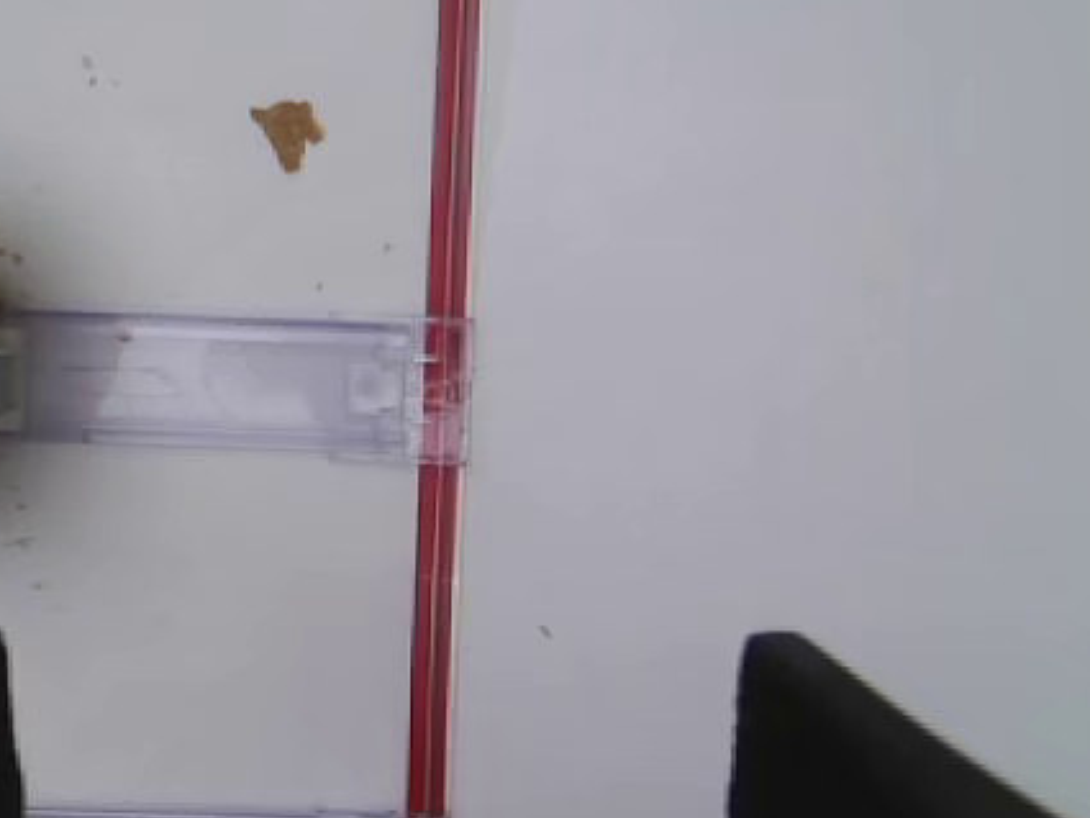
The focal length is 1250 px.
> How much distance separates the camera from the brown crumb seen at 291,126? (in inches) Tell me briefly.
From the viewpoint of this photo, the brown crumb seen at 291,126 is 12.4 inches away.
